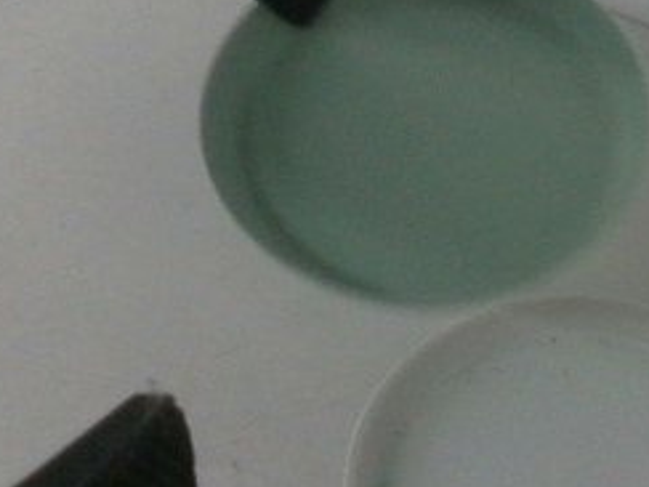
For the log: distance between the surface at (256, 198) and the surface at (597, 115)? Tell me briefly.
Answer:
It's about 14.6 centimetres.
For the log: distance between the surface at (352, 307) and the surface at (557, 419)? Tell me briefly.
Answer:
It's about 11.9 centimetres.
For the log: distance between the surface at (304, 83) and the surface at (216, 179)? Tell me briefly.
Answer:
It's about 6.8 centimetres.
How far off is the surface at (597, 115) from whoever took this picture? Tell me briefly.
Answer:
The camera is 49.7 centimetres from the surface at (597, 115).
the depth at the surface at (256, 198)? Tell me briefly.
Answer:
About 50.1 centimetres.
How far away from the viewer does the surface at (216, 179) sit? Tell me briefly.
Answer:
Roughly 48.7 centimetres.
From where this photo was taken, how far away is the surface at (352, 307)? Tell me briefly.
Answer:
That's 59.3 centimetres.
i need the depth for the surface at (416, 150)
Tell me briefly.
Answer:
It's roughly 50.3 centimetres from the lens.
